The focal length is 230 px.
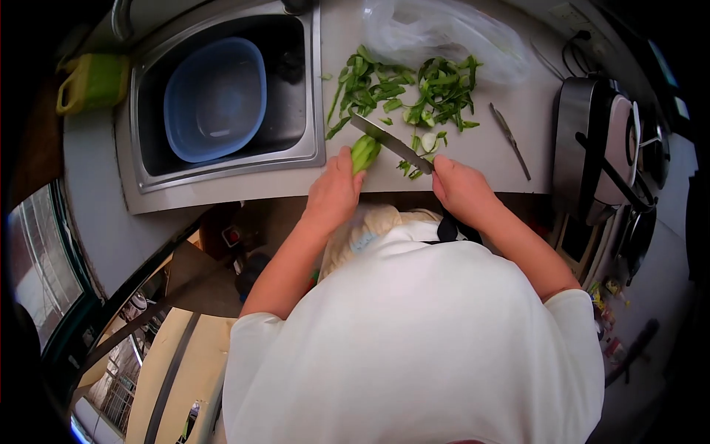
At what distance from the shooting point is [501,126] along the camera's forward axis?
0.37 metres

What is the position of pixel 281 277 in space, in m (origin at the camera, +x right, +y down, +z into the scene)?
(-0.111, 0.073, 0.315)

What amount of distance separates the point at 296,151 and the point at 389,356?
357mm

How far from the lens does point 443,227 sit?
12.51 inches

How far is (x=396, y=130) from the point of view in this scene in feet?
1.24

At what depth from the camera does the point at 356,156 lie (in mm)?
359

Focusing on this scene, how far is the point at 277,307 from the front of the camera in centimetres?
30.4

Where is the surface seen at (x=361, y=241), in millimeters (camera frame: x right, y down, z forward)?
(7, 24, 384)

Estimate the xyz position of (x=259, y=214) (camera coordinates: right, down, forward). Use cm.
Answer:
(-55.1, -7.4, 119.5)

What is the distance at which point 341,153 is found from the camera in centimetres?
35.9

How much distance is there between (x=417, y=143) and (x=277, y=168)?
0.863 ft

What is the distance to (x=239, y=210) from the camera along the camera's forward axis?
1.08m

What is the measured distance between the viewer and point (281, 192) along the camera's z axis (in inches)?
15.92

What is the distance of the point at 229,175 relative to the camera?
15.57 inches
